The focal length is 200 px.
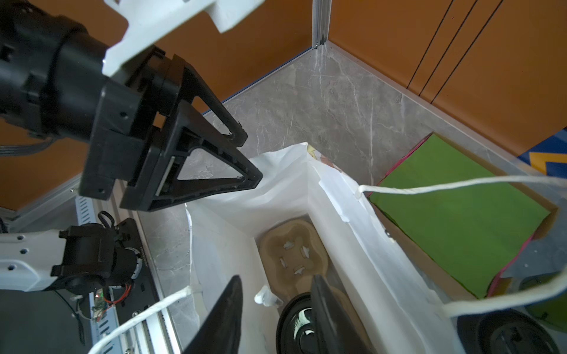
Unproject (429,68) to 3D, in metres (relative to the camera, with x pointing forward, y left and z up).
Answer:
(0.491, -0.376, 0.240)

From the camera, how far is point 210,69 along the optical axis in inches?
22.34

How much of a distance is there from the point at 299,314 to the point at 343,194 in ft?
0.498

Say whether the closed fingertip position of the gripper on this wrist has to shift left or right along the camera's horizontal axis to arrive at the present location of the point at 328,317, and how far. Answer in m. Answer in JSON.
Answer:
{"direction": "right", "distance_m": 0.018}

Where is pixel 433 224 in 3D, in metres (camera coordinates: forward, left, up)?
(0.336, -0.265, -0.082)

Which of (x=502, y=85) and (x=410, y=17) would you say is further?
(x=410, y=17)

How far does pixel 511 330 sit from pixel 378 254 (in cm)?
28.9

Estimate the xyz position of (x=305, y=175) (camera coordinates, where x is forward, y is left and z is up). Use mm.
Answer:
(225, -32, -3)

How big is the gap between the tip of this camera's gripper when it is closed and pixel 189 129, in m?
0.092

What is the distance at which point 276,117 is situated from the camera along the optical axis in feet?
1.791

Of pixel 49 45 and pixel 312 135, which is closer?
pixel 49 45

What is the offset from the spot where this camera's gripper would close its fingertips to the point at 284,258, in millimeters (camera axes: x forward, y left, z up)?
(284, -14, -102)

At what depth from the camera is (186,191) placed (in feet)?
0.457

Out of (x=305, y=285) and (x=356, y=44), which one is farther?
(x=356, y=44)

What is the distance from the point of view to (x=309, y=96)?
564 millimetres

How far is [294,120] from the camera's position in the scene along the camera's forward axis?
0.534m

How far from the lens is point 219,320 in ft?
0.235

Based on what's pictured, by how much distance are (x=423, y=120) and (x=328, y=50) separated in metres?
0.356

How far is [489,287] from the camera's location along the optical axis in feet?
0.962

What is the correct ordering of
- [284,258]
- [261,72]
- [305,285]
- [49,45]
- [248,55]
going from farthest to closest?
[261,72], [248,55], [284,258], [305,285], [49,45]

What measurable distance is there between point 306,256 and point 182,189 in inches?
11.79

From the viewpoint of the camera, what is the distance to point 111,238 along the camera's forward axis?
0.339 m

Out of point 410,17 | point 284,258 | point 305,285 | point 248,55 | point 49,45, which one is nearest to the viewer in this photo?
point 49,45

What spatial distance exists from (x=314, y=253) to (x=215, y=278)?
0.236m

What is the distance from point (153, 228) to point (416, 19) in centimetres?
74.4

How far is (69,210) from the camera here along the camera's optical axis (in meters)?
0.495

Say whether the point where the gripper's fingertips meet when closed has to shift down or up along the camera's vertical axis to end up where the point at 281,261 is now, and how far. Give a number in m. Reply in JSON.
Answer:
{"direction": "down", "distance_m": 0.106}
